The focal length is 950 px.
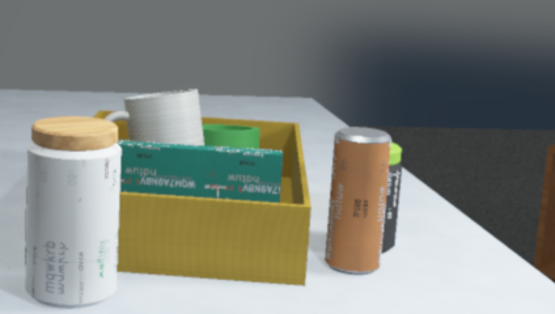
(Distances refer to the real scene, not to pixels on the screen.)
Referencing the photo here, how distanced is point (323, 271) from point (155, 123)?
24.0cm

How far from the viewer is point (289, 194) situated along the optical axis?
1.165 m

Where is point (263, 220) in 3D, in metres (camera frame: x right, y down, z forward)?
(-0.013, 0.057, 0.864)

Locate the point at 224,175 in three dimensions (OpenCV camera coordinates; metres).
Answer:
(-0.051, 0.019, 0.924)

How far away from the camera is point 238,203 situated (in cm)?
86.1

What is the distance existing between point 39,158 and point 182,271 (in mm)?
189

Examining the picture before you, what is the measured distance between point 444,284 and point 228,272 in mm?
204

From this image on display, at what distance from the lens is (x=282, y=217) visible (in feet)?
2.834

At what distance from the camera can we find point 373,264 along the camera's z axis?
91.9 cm

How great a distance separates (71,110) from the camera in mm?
1585

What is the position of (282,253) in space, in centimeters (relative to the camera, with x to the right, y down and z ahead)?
(0.4, 8.7, 87.2)

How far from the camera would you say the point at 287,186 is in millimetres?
1199

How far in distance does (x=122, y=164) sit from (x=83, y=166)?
16.7 cm

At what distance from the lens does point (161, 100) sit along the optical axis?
1.000 meters

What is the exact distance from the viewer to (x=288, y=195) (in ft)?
3.802

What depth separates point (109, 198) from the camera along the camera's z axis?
2.552 feet
